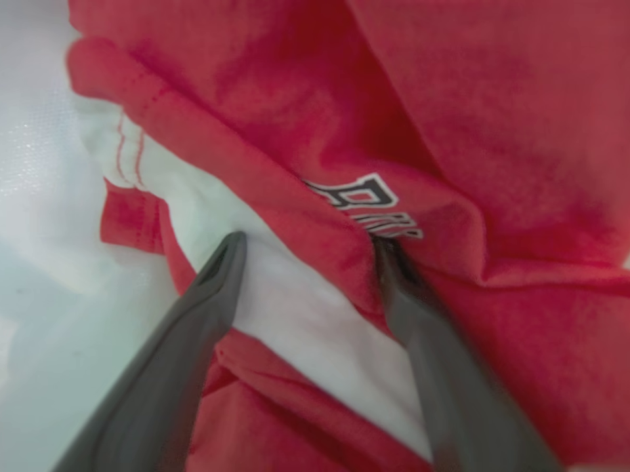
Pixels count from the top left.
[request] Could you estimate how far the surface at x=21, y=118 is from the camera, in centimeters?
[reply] 9.4 centimeters
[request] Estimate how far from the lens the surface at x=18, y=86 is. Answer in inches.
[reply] 3.5 inches
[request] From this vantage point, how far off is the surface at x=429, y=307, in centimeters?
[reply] 7.7 centimeters
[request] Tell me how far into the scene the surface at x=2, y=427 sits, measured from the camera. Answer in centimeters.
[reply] 10.9 centimeters
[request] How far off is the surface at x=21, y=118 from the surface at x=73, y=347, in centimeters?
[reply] 8.3 centimeters
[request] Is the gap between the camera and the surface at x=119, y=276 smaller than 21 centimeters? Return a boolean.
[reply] true
